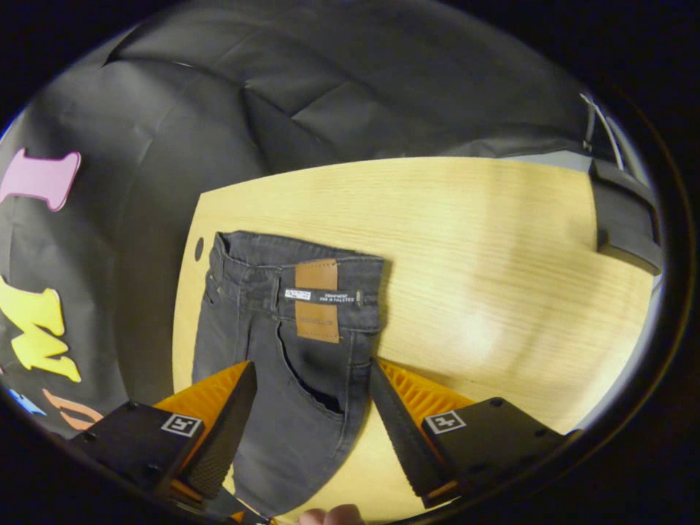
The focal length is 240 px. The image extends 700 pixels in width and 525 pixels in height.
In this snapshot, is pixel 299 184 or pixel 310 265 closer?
pixel 310 265

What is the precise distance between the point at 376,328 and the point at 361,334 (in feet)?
0.042

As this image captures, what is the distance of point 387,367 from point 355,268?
0.263 ft

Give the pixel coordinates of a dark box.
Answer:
(627,215)

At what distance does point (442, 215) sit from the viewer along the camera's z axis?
5.66 inches

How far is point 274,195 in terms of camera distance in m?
0.267

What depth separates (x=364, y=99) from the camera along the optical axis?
569 mm

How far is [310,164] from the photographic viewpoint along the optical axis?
782 millimetres

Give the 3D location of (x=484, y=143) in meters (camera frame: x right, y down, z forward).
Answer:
(0.555, -0.524, 0.683)

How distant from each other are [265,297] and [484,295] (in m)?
0.197

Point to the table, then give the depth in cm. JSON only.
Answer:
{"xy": [499, 270], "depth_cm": 11.8}

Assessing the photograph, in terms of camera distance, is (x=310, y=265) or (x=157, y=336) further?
(x=157, y=336)

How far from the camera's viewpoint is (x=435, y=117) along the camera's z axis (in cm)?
62.4

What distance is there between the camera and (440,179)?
147 mm

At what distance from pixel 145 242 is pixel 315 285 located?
21.70 inches

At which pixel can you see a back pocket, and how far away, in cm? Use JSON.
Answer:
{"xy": [310, 386], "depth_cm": 17.0}

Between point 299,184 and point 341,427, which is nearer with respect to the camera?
point 341,427

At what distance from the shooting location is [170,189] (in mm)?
451

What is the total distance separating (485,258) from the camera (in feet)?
0.407

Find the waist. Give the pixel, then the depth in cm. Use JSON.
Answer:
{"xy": [295, 281], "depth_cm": 19.8}

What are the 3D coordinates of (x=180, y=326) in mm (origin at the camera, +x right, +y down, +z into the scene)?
(-435, 190, 465)
